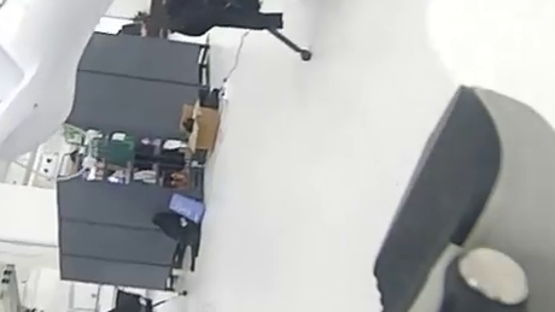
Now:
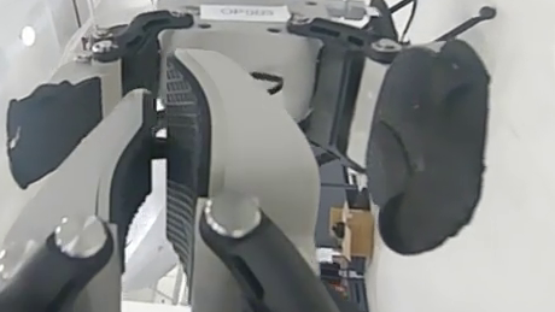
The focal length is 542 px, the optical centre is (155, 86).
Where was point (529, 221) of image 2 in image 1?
[347, 128]
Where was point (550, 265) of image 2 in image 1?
[356, 164]
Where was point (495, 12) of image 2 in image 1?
out of view
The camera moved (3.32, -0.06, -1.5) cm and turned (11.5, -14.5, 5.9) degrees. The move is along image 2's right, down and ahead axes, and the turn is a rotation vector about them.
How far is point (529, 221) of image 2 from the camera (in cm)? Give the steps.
Match in image 1: (347, 128)
Lens distortion: small
Without the rotation = (347, 128) rotated by (-11.5, 14.5, -5.9) degrees = (542, 223)
Shift in x = 542 - 529 = 13 px
Pixels from centre = 542 - 155 = 387 px
Depth = (focal length * move right - pixels from centre * move ahead) / shift = (542 * 3.32 - 387 * (-1.5)) / 13 = (1799.44 - (-580.5)) / 13 = 2379.94 / 13 = 183.1 cm
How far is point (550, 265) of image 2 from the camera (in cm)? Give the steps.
Match in image 1: (356, 164)
Lens distortion: small
Without the rotation = (356, 164) rotated by (-11.5, 14.5, -5.9) degrees = (564, 267)
Shift in x = 564 - 550 = 14 px
Pixels from centre = 564 - 155 = 409 px
Depth = (focal length * move right - pixels from centre * move ahead) / shift = (542 * 3.32 - 409 * (-1.5)) / 14 = (1799.44 - (-613.5)) / 14 = 2412.94 / 14 = 172.4 cm
